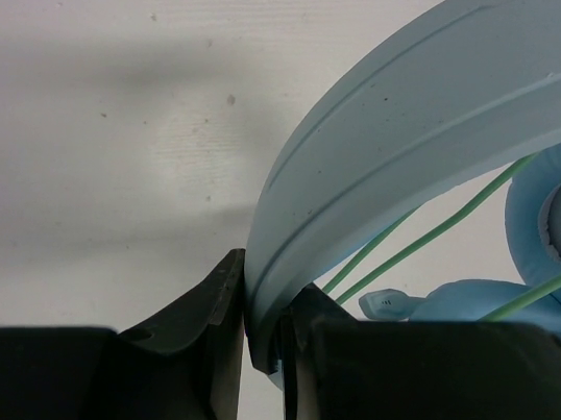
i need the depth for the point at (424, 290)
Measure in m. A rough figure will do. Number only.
0.44
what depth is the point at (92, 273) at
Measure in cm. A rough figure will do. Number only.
31
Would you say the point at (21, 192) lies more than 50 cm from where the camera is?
Nope.
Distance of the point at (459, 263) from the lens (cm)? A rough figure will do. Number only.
46
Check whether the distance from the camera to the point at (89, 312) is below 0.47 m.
Yep.
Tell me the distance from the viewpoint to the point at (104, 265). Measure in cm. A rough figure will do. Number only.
32
